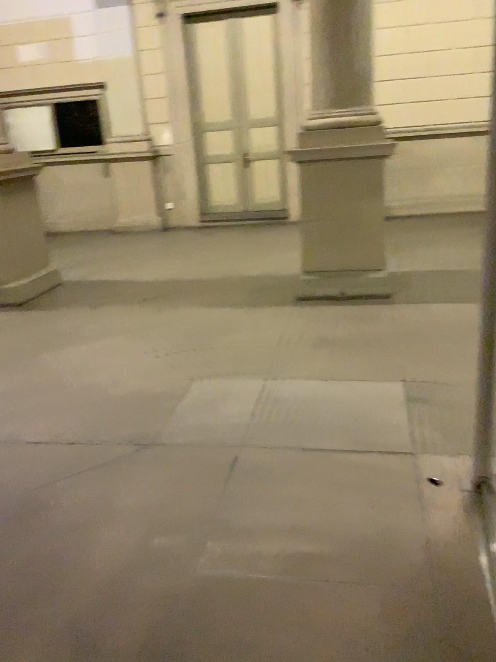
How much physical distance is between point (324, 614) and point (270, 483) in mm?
801

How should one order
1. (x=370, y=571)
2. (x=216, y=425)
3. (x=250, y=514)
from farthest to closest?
(x=216, y=425), (x=250, y=514), (x=370, y=571)

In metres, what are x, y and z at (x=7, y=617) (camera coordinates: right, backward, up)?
(-0.82, -2.08, -0.97)

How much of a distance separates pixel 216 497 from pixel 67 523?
63 centimetres

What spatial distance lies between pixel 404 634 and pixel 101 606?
1004 mm

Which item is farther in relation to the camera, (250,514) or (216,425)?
(216,425)

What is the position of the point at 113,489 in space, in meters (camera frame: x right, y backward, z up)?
(-0.62, -2.78, -0.72)

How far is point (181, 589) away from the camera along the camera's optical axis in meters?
2.15

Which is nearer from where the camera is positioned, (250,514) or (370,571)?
(370,571)

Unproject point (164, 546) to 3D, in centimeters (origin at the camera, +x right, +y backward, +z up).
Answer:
(-32, -237, -83)

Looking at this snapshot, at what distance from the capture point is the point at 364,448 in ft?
9.73

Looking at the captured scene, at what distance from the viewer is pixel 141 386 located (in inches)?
154

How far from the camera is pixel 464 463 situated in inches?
109

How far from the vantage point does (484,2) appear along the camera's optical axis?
9.05 ft

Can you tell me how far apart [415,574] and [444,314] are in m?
2.86

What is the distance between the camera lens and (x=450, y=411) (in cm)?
327

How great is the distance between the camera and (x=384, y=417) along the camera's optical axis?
3260 mm

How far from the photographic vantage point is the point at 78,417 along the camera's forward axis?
3534mm

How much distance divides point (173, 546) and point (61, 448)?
1.09 metres

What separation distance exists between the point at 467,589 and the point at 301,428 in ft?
4.30

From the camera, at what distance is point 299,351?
4281 mm

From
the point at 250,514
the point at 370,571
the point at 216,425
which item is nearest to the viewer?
the point at 370,571
